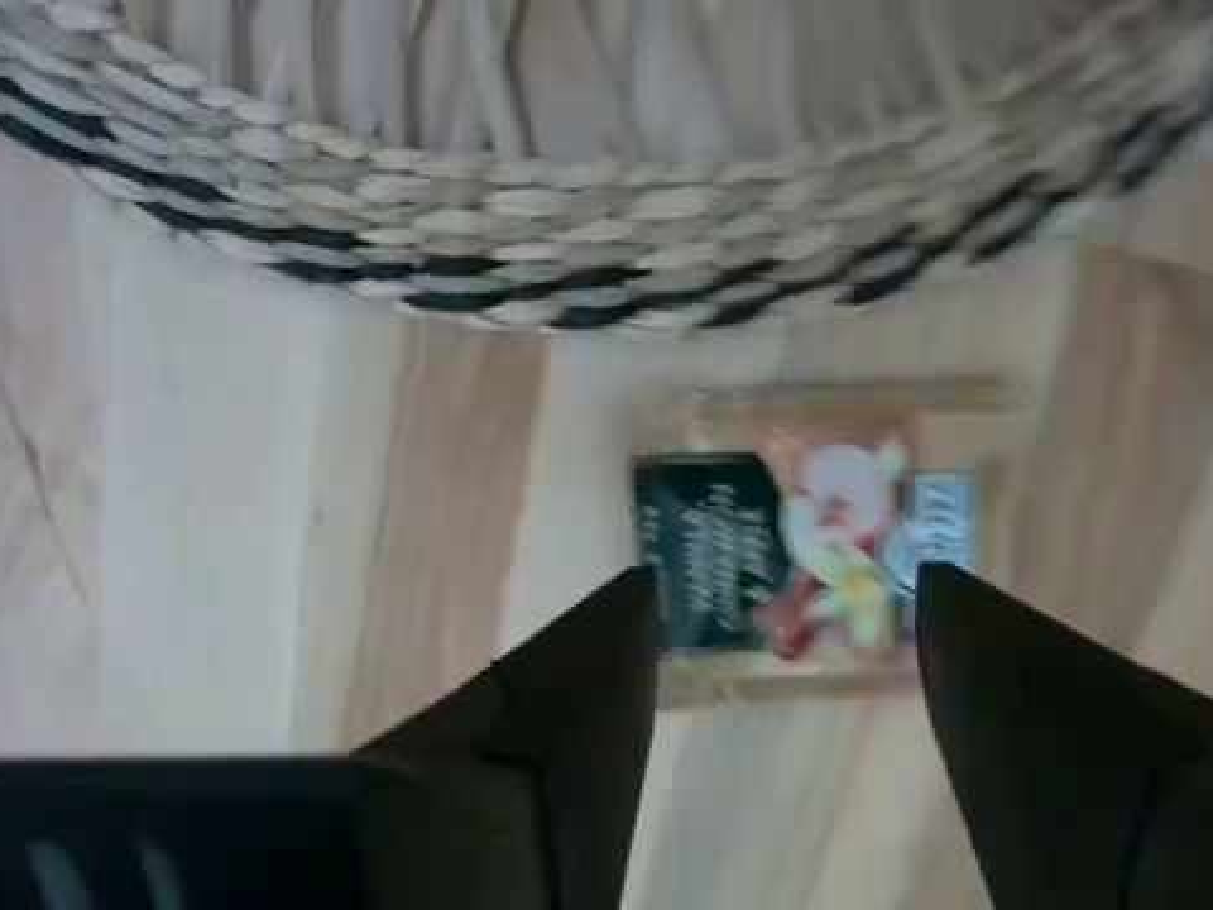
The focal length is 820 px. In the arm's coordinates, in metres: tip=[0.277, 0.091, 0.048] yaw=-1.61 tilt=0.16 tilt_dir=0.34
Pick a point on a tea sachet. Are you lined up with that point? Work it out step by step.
Tea sachet: pixel (802, 537)
Going straight down, the gripper lands at: (786, 510)
Gap right in the image: about 0.002 m
Gap up in the image: about -0.005 m
Image right, in the arm's axes = (cos(yaw), sin(yaw)) = (cos(-1.61), sin(-1.61)) = (-0.039, -0.999)
Image up, in the arm's axes = (-sin(yaw), cos(yaw)) = (0.999, -0.039)
Move = gap right * image right + gap up * image up = 0.002 * (-0.039, -0.999) + (-0.005) * (0.999, -0.039) = (-0.005, -0.002) m
Target = tip + move = (0.277, 0.091) + (-0.005, -0.002) = (0.272, 0.089) m
Length of the move = sqrt((-0.005)^2 + (-0.002)^2) = 0.005 m
Lined up (within 0.02 m)? 0.005 < 0.02, so yes
